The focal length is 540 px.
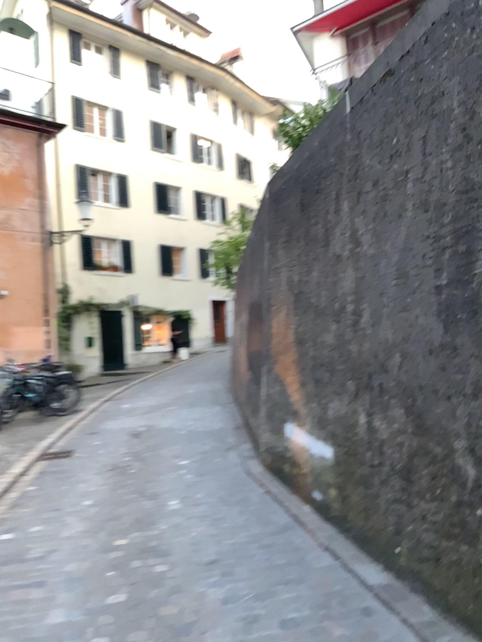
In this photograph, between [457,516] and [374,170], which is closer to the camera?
[457,516]

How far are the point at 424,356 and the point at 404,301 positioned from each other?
13.3 inches

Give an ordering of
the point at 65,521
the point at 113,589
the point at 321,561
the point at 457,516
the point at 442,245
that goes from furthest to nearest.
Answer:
the point at 65,521 > the point at 321,561 > the point at 113,589 > the point at 442,245 > the point at 457,516

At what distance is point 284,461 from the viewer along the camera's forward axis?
445 cm

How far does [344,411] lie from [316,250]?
1216 millimetres

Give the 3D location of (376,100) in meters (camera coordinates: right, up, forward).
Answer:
(0.81, 1.27, 3.21)

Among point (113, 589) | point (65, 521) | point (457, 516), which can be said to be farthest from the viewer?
point (65, 521)

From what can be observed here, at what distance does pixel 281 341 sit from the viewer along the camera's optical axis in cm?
462

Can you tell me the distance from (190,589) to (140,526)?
1040 millimetres

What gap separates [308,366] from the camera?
4047 millimetres

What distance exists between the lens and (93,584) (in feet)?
9.74

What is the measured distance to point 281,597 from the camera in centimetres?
276

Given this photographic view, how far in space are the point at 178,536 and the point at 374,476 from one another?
1.43m

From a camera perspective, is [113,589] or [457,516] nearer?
[457,516]

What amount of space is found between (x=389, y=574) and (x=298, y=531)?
2.94 ft

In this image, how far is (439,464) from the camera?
8.05 ft

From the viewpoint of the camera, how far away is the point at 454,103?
251 centimetres

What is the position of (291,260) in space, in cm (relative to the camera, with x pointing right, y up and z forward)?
(42, 44, 444)

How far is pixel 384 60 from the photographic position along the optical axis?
312cm

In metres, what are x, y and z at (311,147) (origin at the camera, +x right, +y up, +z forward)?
(0.56, 1.30, 4.23)

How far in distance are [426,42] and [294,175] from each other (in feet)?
6.25

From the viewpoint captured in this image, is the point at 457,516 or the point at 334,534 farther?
the point at 334,534

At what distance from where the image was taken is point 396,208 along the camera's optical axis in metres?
2.93
